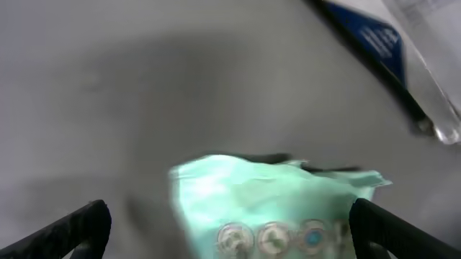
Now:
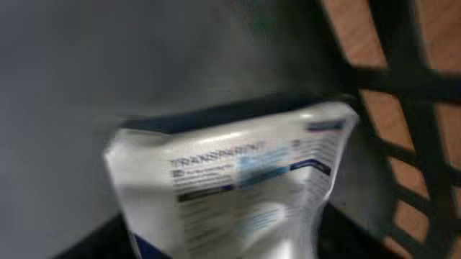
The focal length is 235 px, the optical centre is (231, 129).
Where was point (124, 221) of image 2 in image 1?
on the gripper
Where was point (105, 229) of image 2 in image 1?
on the gripper
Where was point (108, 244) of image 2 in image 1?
on the gripper
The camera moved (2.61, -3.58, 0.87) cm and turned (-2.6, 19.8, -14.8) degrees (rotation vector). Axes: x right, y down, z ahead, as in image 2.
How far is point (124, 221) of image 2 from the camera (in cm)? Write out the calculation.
Same point in image 1: it moves with the camera, so can't triangulate
Depth ≈ 7.6 cm
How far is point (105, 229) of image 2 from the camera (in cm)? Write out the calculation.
Same point in image 1: it moves with the camera, so can't triangulate
Depth ≈ 7.0 cm
